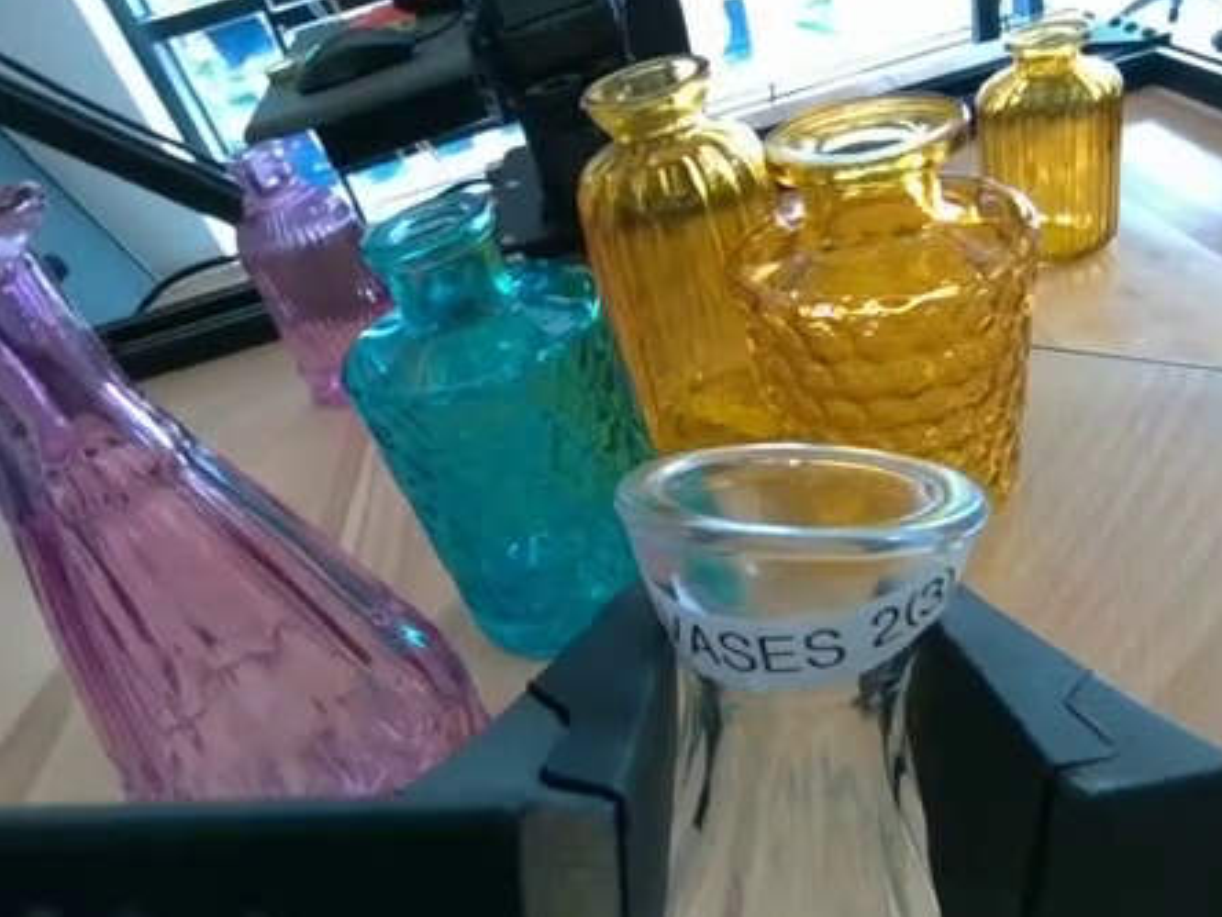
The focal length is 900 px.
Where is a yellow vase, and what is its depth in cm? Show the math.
Location: (1049, 100)
Edges: (1049, 17), (1049, 257)
Size in pixels = 257 - 17 = 240 px
True size ≈ 10.2 cm
Depth = focal length · true size / size in pixels = 900 · 10.2 / 240 = 38.2 cm
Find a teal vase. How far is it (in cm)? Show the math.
Location: (488, 386)
Edges: (397, 476), (615, 357)
Size in pixels = √((615 - 397)² + (476 - 357)²) = 248 px
True size ≈ 5.5 cm
Depth = focal length · true size / size in pixels = 900 · 5.5 / 248 = 20.0 cm
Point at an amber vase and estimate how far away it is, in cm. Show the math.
Location: (884, 282)
Edges: (735, 275), (1031, 303)
Size in pixels = √((1031 - 735)² + (303 - 275)²) = 297 px
True size ≈ 6.7 cm
Depth = focal length · true size / size in pixels = 900 · 6.7 / 297 = 20.3 cm
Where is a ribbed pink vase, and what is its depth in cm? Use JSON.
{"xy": [273, 684], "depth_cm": 16.2}
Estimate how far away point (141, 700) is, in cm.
15.3
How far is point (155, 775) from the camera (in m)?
0.158
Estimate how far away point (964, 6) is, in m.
2.941
